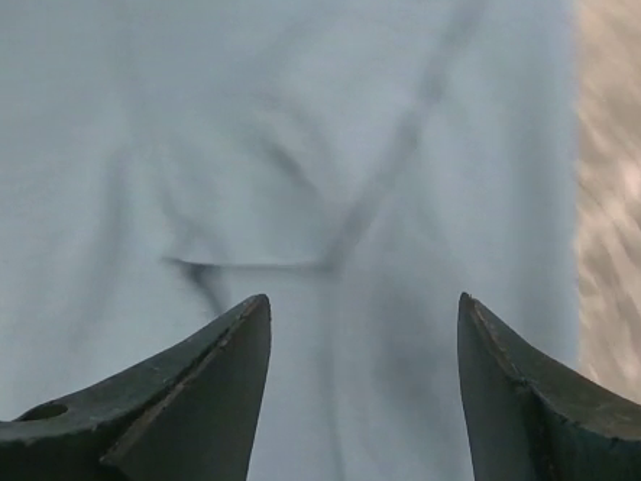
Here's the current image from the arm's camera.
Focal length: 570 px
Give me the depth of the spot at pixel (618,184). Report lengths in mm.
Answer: 231
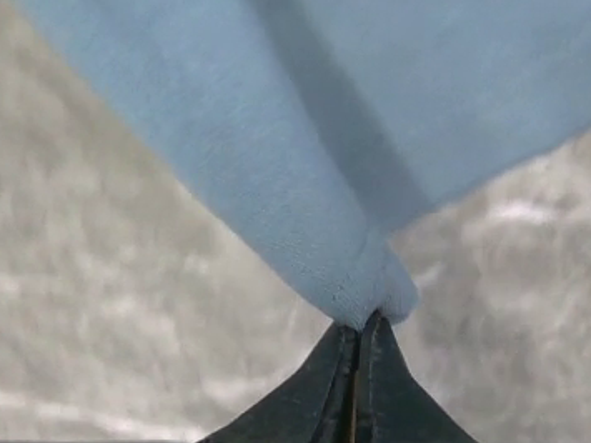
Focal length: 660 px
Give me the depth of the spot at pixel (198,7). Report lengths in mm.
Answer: 160
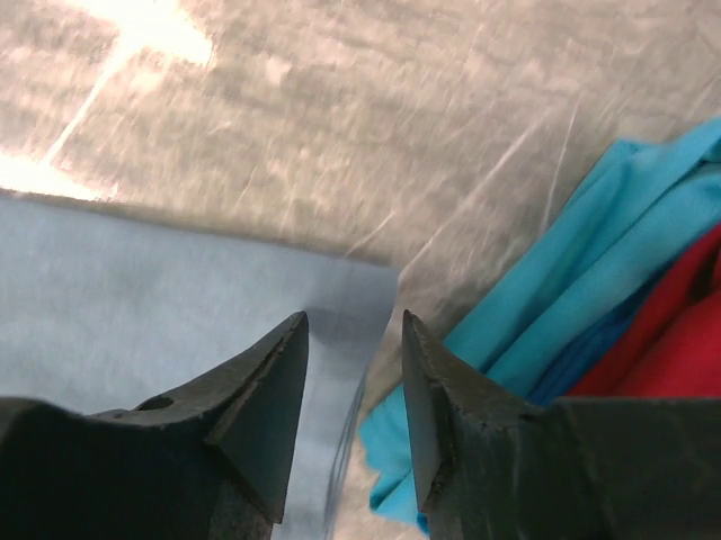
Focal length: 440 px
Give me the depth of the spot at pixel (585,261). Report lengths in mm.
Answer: 152
